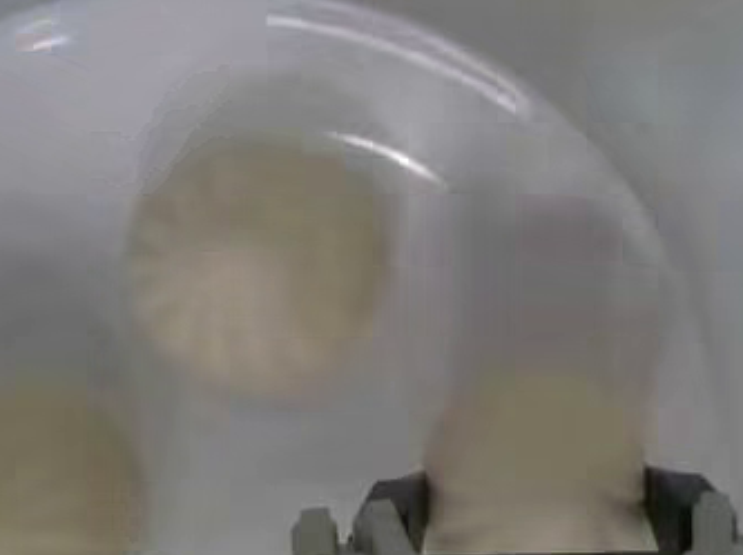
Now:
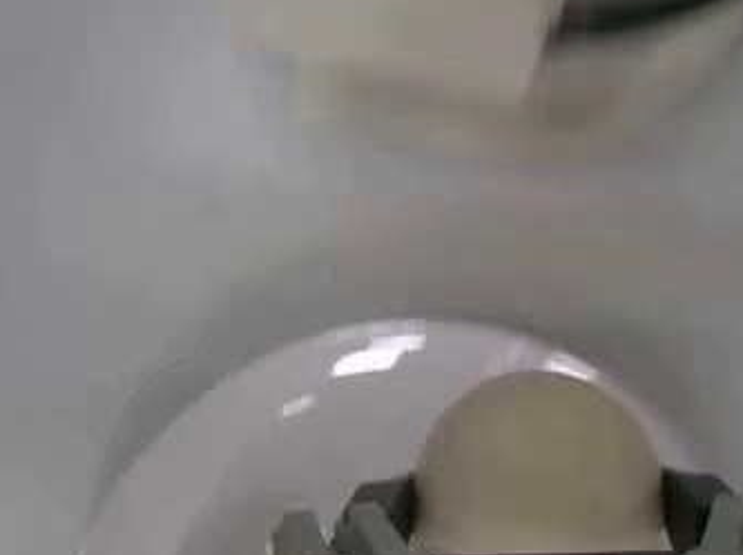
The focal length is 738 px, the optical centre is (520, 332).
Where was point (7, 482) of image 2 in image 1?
out of view
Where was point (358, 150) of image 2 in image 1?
out of view
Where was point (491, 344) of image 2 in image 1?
[341, 29]
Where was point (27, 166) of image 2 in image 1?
out of view
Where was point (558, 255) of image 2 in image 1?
out of view
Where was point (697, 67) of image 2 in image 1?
out of view
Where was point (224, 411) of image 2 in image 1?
out of view
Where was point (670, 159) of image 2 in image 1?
out of view
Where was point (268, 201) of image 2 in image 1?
out of view
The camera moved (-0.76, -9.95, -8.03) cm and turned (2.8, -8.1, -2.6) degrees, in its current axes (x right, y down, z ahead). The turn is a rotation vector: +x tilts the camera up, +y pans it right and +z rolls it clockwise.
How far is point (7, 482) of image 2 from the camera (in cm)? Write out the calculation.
Same point in image 1: out of view, so can't triangulate
Depth by eye ≈ 34.4 cm
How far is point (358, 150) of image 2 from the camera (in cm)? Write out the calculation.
Same point in image 1: out of view, so can't triangulate
Depth by eye ≈ 37.4 cm
